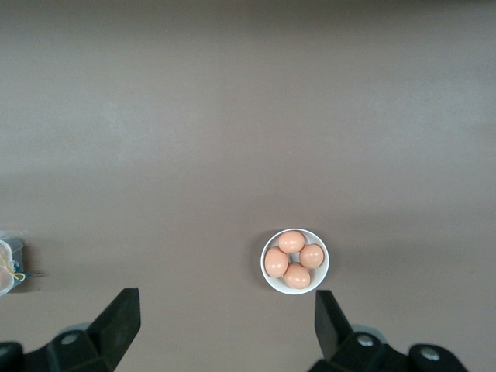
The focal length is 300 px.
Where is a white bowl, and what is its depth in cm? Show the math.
Location: (318, 274)
Edges: (260, 261), (328, 261)
Span in pixels = 328 - 260 = 68 px
Real span ≈ 12.2 cm
Distance from the camera = focal length × real span / span in pixels = 300 × 12.2 / 68 = 53.8 cm
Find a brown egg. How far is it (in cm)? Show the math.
Location: (297, 277)
Edges: (284, 276), (309, 276)
Span in pixels = 309 - 284 = 25 px
Real span ≈ 4.4 cm
Distance from the camera = focal length × real span / span in pixels = 300 × 4.4 / 25 = 52.8 cm
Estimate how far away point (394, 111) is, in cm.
54.5
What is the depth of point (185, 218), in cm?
56.5
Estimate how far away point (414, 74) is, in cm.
53.9
